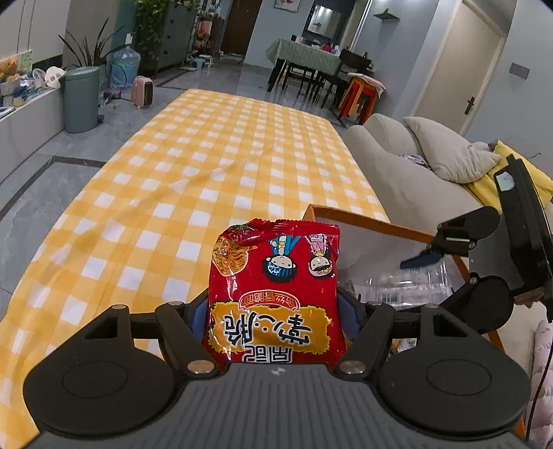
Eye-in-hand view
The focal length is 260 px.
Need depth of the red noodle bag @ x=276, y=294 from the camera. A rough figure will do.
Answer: Around 125 mm
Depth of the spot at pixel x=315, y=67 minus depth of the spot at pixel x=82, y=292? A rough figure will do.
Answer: Around 2506 mm
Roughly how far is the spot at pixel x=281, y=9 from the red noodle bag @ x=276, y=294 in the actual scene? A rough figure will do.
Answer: Around 5326 mm
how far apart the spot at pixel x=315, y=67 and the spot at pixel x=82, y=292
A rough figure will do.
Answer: Around 3336 mm
